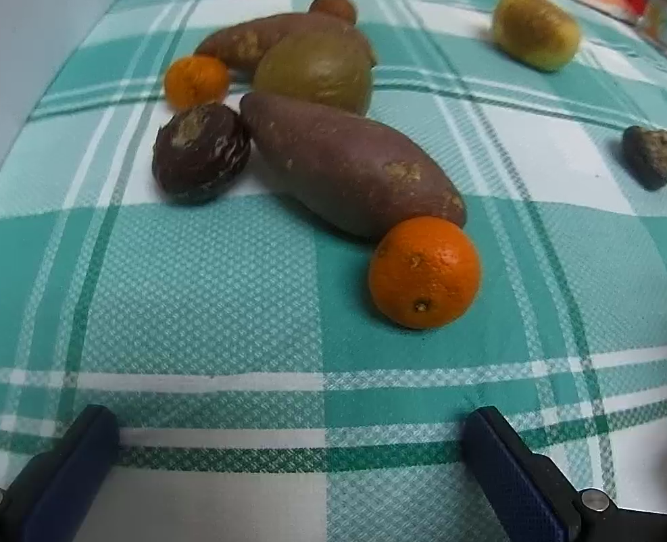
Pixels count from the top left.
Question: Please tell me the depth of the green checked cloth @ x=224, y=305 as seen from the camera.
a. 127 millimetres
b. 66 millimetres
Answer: a. 127 millimetres

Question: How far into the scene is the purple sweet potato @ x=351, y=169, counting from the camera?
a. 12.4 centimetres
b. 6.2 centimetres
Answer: a. 12.4 centimetres

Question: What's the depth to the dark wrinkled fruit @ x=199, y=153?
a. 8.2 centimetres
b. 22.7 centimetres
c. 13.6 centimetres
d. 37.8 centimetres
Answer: c. 13.6 centimetres

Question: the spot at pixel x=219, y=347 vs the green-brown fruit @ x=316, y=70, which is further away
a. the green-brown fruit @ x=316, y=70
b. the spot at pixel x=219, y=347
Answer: a. the green-brown fruit @ x=316, y=70

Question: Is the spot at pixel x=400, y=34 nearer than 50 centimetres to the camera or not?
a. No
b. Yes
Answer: b. Yes

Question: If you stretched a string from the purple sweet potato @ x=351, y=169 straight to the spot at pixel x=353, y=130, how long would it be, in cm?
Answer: 1.4 centimetres

